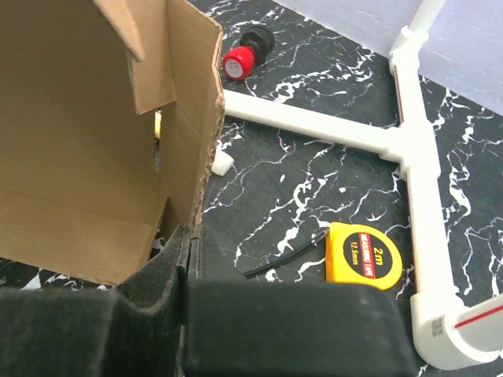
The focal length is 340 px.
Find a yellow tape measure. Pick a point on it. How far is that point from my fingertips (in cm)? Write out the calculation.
Where the fingertips would meet: pixel (192, 232), depth ~ 14.9 cm
Yellow tape measure: pixel (363, 258), depth ~ 26.7 cm
Forward = object depth - fingertip depth = 26.7 - 14.9 = 11.8 cm
Right of the fingertips ~ 12.8 cm
Down from the fingertips ~ 3.5 cm
Total distance = sqrt(forward**2 + right**2 + down**2) = sqrt(11.8**2 + 12.8**2 + 3.5**2) = 17.8 cm
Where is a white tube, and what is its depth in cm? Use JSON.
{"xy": [500, 323], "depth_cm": 18.2}
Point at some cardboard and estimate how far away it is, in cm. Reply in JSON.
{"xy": [23, 82], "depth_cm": 19.2}
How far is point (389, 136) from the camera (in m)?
0.34
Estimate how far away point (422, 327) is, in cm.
23.7
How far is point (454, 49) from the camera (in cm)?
42.7
